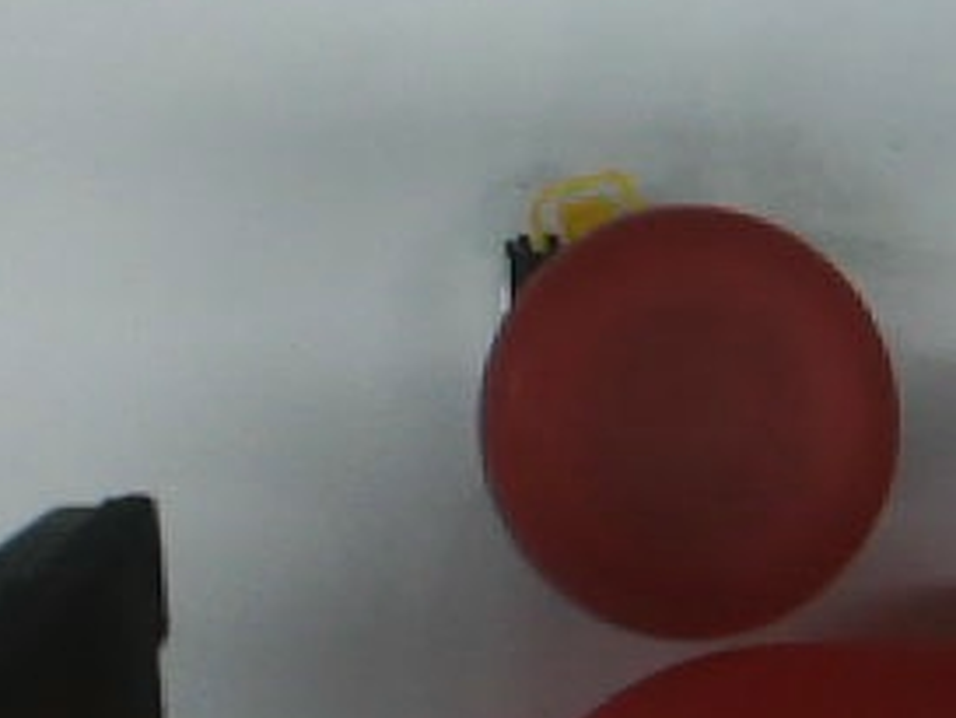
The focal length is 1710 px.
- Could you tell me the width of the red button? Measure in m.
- 0.039m
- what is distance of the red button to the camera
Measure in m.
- 0.158m
